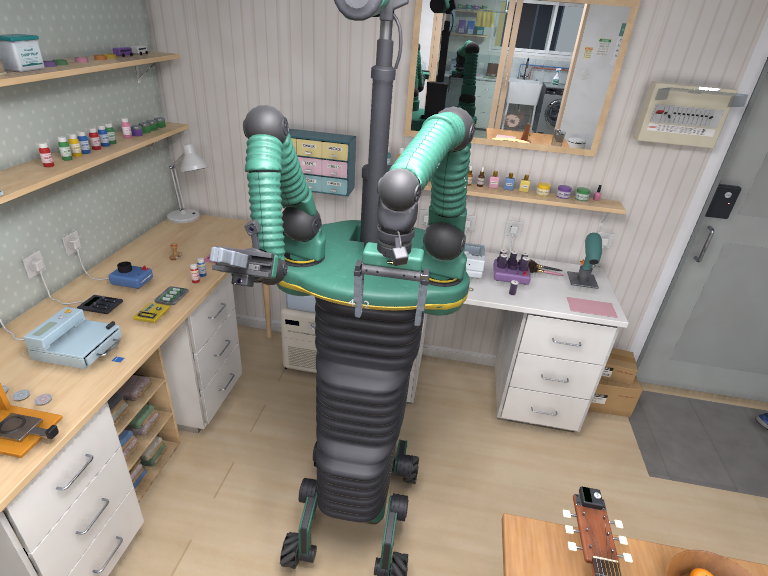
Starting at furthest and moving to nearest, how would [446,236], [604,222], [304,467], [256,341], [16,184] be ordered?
1. [256,341]
2. [604,222]
3. [304,467]
4. [16,184]
5. [446,236]

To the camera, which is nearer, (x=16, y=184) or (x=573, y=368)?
(x=16, y=184)

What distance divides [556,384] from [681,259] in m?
0.90

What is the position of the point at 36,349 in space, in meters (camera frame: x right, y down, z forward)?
(-1.143, 0.202, 1.577)

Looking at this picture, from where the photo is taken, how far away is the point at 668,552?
1196mm

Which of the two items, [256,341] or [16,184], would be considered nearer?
[16,184]

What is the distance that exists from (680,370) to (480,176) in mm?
1699

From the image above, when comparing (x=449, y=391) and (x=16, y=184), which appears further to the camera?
(x=449, y=391)

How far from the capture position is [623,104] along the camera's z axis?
211.8cm

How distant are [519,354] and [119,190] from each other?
6.713 feet

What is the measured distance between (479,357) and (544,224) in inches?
36.12

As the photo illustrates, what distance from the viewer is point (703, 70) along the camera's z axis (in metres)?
2.00

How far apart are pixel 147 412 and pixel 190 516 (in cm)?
46.9

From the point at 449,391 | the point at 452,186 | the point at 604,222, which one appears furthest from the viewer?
the point at 449,391

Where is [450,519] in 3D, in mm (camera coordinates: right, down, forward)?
(283, 986, 2042)

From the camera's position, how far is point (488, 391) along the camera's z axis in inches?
108.07

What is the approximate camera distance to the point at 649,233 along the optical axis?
2.38m

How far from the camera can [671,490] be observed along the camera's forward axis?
2.25m

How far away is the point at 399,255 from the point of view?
801 mm

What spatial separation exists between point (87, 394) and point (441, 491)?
1.48m

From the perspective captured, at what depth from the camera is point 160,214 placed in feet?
8.59

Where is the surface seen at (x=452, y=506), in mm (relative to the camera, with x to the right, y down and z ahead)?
(299, 955, 2096)

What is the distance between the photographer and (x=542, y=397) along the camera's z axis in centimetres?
236.6
